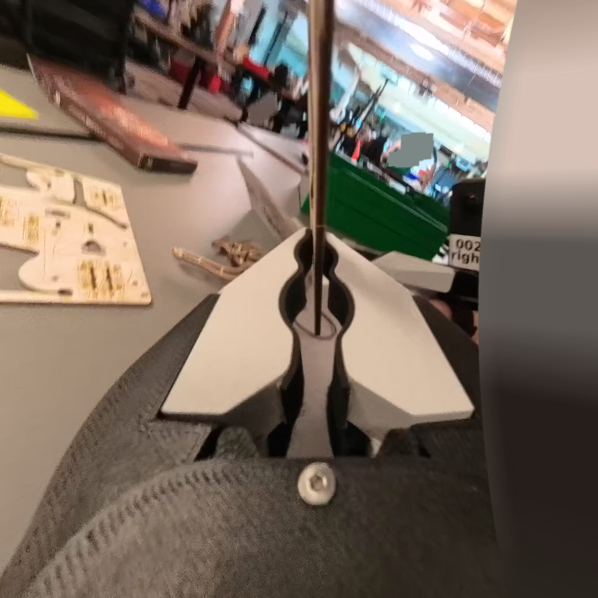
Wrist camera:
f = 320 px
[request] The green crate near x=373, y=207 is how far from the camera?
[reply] around 0.555 m
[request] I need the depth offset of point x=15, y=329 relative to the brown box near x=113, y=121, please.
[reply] around -0.218 m
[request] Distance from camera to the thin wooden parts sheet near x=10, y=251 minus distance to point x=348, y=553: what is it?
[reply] around 0.157 m
